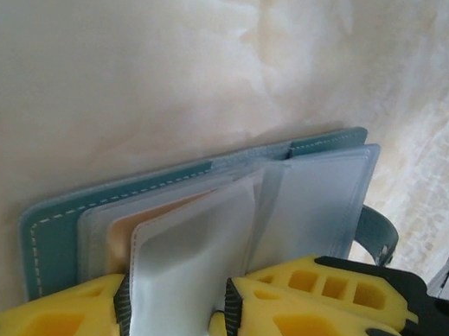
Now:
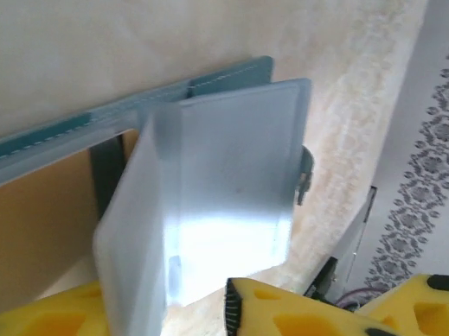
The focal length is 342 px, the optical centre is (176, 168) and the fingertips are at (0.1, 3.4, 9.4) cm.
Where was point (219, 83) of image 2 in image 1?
[315, 147]
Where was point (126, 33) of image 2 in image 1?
[261, 91]
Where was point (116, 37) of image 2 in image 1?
[252, 95]
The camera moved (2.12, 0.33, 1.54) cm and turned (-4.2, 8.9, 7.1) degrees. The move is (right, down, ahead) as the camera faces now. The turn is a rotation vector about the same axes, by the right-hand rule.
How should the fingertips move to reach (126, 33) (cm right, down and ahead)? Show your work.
Same point in image 1: (261, 91)
Lens distortion: small
With the camera's turn undone = (261, 91) rotated by (4.2, -8.9, -7.1) degrees = (196, 60)
Shift in x = 196 - 126 = 70 px
Pixels from centre = 196 - 176 = 20 px
Depth = (focal length * move right - pixels from centre * move ahead) / shift = (342 * 2.12 - 20 * 1.54) / 70 = (725.04 - 30.8) / 70 = 694.24 / 70 = 9.9 cm
Right of the camera = (x - centre x) * depth / focal length = (126 - 176) * 9.9 / 342 = -1.4 cm
Down from the camera = (y - centre y) * depth / focal length = (33 - 168) * 9.9 / 342 = -3.9 cm
Offset = (right, down, depth) - fingertips = (-1.4, -3.9, 9.9) - (0.1, 3.4, 9.4) = (-1.5, -7.3, 0.5) cm
Would closing now pinch that exact spot? no
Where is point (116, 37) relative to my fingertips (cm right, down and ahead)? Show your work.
Same point in image 1: (252, 95)
Lens distortion: small
With the camera's turn undone = (252, 95) rotated by (4.2, -8.9, -7.1) degrees = (188, 64)
Shift in x = 188 - 116 = 72 px
Pixels from centre = 188 - 176 = 12 px
Depth = (focal length * move right - pixels from centre * move ahead) / shift = (342 * 2.12 - 12 * 1.54) / 72 = (725.04 - 18.48) / 72 = 706.56 / 72 = 9.8 cm
Right of the camera = (x - centre x) * depth / focal length = (116 - 176) * 9.8 / 342 = -1.7 cm
Down from the camera = (y - centre y) * depth / focal length = (37 - 168) * 9.8 / 342 = -3.8 cm
Offset = (right, down, depth) - fingertips = (-1.7, -3.8, 9.8) - (0.1, 3.4, 9.4) = (-1.8, -7.2, 0.4) cm
Would closing now pinch that exact spot? no
